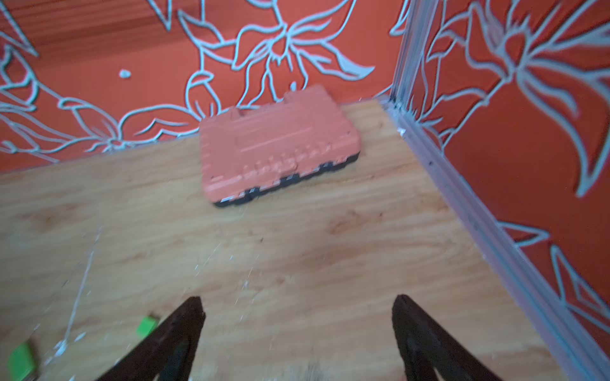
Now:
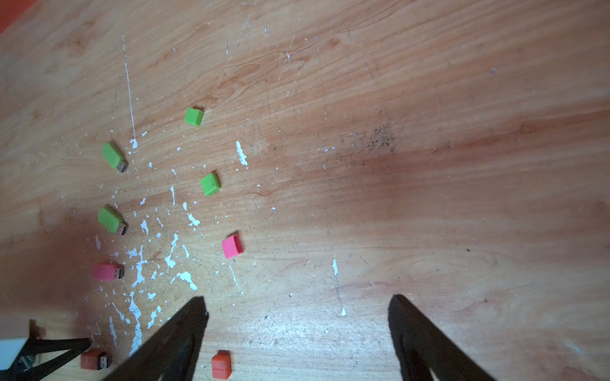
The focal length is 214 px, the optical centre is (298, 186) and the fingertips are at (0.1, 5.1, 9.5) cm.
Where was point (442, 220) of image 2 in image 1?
out of view
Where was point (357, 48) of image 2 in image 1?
[296, 289]
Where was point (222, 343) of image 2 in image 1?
out of view
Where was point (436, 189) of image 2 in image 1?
out of view
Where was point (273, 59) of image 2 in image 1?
[234, 283]
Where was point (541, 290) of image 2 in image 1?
out of view
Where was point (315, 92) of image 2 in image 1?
[263, 320]
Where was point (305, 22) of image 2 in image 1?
[262, 259]
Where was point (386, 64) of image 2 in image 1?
[315, 306]
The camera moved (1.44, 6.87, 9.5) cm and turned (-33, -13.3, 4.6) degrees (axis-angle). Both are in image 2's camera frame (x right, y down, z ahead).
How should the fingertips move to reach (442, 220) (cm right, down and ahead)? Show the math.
Match in image 1: out of view, so can't triangulate
Depth by eye ≈ 15.7 cm
Right of the camera ≈ 10.6 cm
Down from the camera ≈ 2.3 cm
Offset = (right, down, depth) - fingertips = (10.6, 2.3, 15.7) - (0.1, 5.1, 9.5) = (10.5, -2.8, 6.2) cm
Between the fingers? no
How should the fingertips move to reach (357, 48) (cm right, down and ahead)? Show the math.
Match in image 1: (296, 289)
Lens distortion: small, but non-square pixels can throw off triangulation
Depth by eye ≈ 19.1 cm
Right of the camera ≈ 5.3 cm
Down from the camera ≈ -11.5 cm
Offset = (right, down, depth) - fingertips = (5.3, -11.5, 19.1) - (0.1, 5.1, 9.5) = (5.2, -16.6, 9.6) cm
Between the fingers? no
